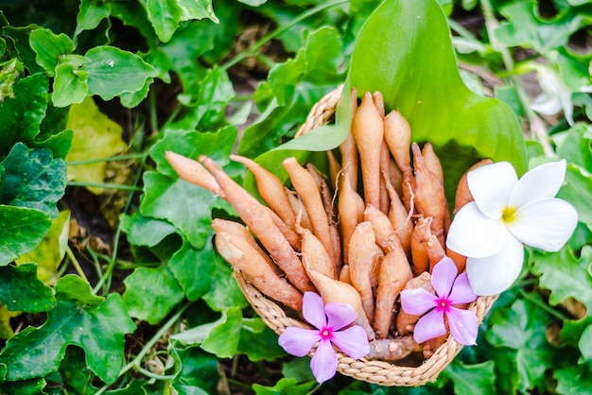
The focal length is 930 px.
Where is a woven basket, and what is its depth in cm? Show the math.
Position in the image: (345, 362)
Opposite edges: (297, 132), (402, 385)
Apparent size = √((402 - 297)² + (385 - 132)²) = 274 px
Physical size ≈ 13.8 cm
Depth = focal length · physical size / apparent size = 930 · 13.8 / 274 = 46.8 cm
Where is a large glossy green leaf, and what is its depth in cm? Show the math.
Position in the image: (115, 72)
Opposite edges: (84, 69), (157, 75)
Apparent size = √((157 - 84)² + (75 - 69)²) = 73 px
Physical size ≈ 3.9 cm
Depth = focal length · physical size / apparent size = 930 · 3.9 / 73 = 49.7 cm
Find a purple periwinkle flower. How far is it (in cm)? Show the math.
Position in the image: (325, 335)
Opposite edges: (284, 330), (368, 343)
Apparent size = √((368 - 284)² + (343 - 330)²) = 85 px
Physical size ≈ 4.2 cm
Depth = focal length · physical size / apparent size = 930 · 4.2 / 85 = 46.0 cm
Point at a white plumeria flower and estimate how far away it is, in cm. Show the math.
Position in the image: (510, 222)
Opposite edges: (467, 273), (563, 160)
Apparent size = √((563 - 467)² + (273 - 160)²) = 148 px
Physical size ≈ 7.3 cm
Depth = focal length · physical size / apparent size = 930 · 7.3 / 148 = 45.9 cm
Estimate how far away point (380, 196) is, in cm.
49.7
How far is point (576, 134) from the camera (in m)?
0.537
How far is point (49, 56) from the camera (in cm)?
48.9
